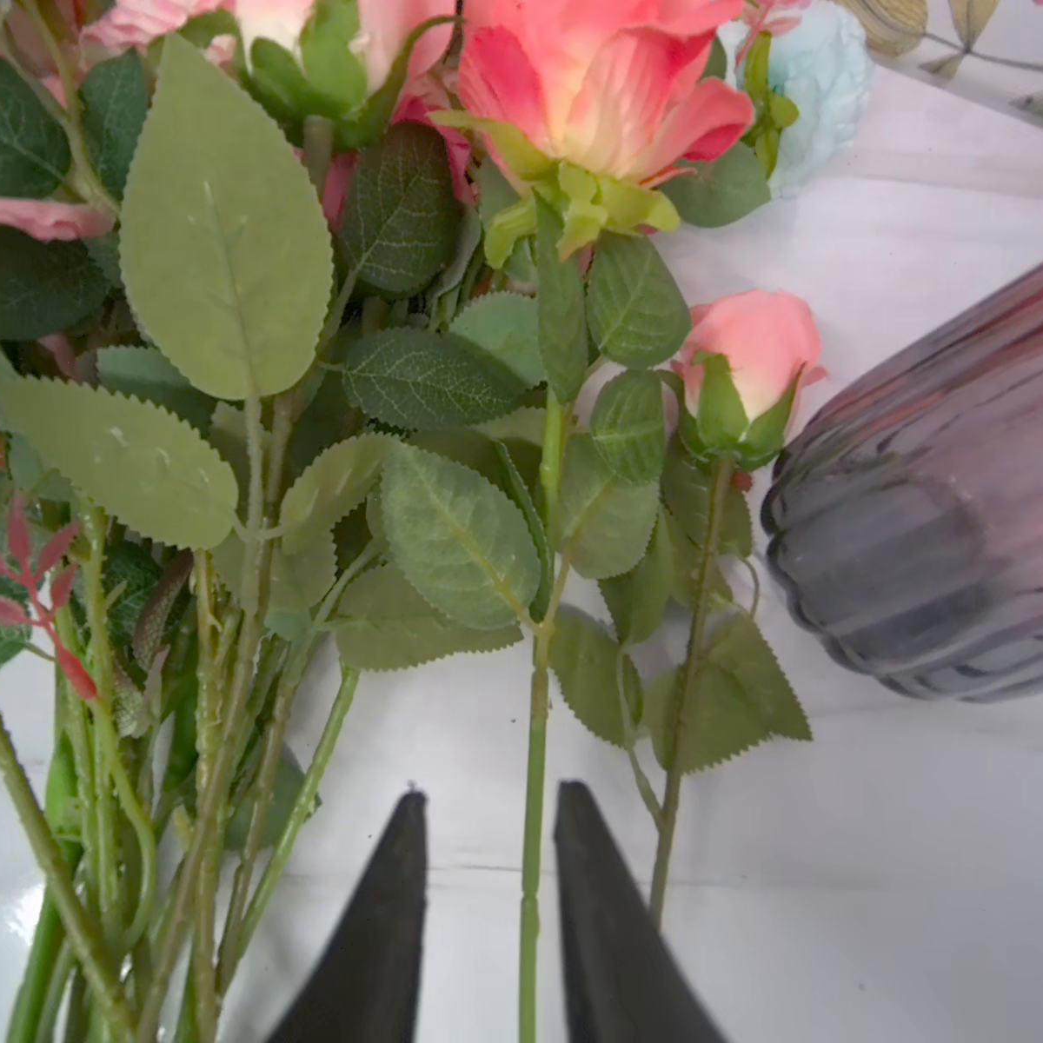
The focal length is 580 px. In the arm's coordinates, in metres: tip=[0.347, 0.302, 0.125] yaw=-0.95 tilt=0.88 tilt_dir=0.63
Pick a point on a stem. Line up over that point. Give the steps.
Stem: pixel (723, 465)
Where the gripper would land: (491, 806)
Error right in the image ≈ 0.082 m
Error up in the image ≈ 0.104 m
Image right, in the arm's axes = (cos(yaw), sin(yaw)) = (cos(-0.95), sin(-0.95)) = (0.582, -0.813)
Image up, in the arm's axes = (-sin(yaw), cos(yaw)) = (0.813, 0.582)
Move = error right × image right + error up × image up = 0.082 × (0.582, -0.813) + 0.104 × (0.813, 0.582) = (0.132, -0.006) m
Target = tip + move = (0.347, 0.302) + (0.132, -0.006) = (0.479, 0.296) m
Length of the move = √(0.132² + (-0.006)²) = 0.132 m
Lined up already (within 0.02 m)? 0.132 ≥ 0.02, so no
